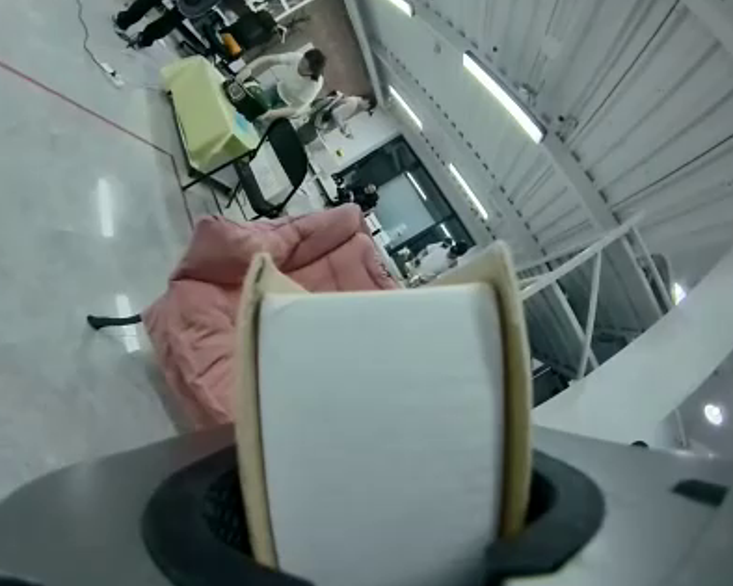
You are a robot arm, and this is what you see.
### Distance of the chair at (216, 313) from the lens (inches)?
~27.1 inches

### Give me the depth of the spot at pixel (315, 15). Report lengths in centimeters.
~353.8 centimeters

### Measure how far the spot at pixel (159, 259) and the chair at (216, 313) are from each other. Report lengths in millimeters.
~763 millimeters

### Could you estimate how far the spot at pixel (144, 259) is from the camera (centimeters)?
~105.3 centimeters

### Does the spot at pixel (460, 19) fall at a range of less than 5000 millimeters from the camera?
Yes

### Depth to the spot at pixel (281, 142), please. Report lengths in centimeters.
~142.9 centimeters

